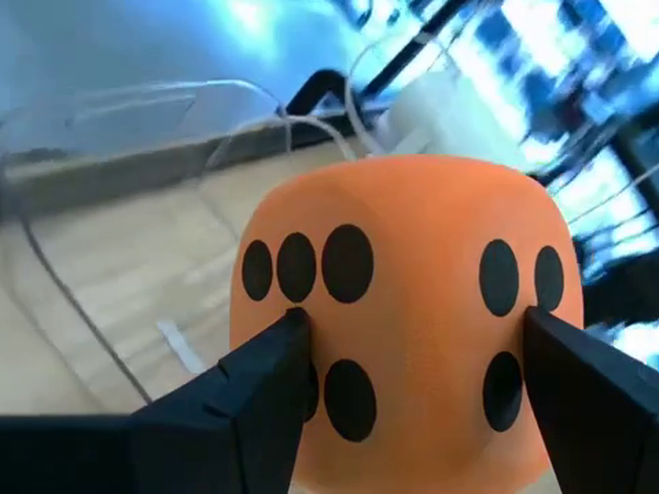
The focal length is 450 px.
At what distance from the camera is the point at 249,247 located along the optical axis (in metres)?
0.123

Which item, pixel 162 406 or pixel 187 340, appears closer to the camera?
pixel 162 406

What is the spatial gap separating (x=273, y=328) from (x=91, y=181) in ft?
1.059

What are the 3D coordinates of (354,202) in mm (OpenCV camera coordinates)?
(6, -9, 94)

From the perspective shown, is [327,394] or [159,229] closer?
[327,394]

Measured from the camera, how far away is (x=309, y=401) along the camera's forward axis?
0.325 ft

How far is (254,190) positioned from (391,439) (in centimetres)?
40.2

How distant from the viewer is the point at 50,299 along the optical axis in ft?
0.984

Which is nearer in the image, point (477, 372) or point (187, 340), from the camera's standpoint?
point (477, 372)

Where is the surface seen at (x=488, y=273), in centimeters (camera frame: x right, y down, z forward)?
(3.3, 0.6, 9.0)

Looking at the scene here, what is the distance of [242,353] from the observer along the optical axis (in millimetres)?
82

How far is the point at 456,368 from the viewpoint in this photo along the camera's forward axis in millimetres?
84

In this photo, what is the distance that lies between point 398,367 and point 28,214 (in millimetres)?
323

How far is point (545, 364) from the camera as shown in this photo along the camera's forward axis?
0.273 ft

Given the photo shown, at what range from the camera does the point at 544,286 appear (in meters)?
0.101

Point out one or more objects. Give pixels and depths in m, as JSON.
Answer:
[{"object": "held orange die", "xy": [402, 316], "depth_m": 0.085}]

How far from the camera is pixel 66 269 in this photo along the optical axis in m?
0.313

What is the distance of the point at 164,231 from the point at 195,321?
80 millimetres
